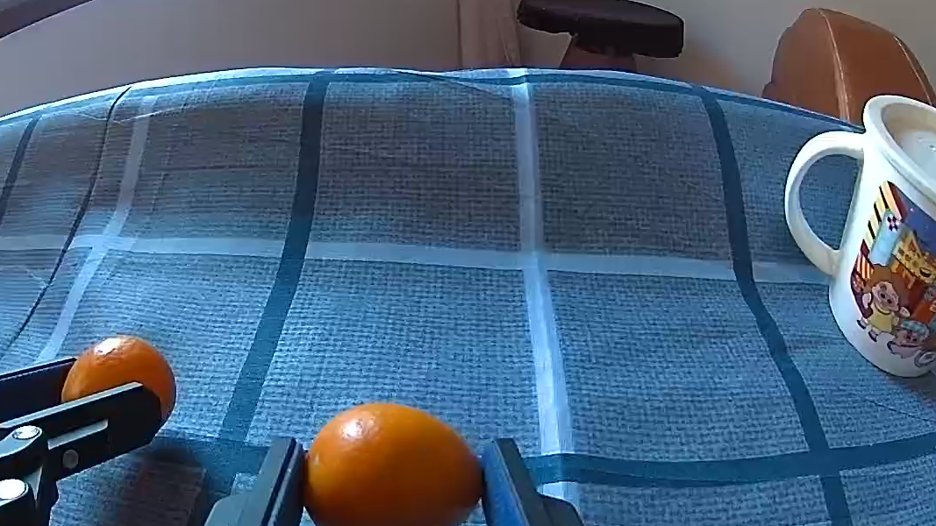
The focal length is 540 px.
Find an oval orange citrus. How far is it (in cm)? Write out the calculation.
Pixel: (392, 477)
Opposite edges: (306, 478), (482, 478)
Apparent size = 482 - 306 = 176 px
Actual size ≈ 3.7 cm
Depth = focal length * actual size / apparent size = 540 * 3.7 / 176 = 11.4 cm
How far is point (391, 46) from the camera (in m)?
1.809
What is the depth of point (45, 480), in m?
0.099
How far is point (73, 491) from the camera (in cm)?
15.6
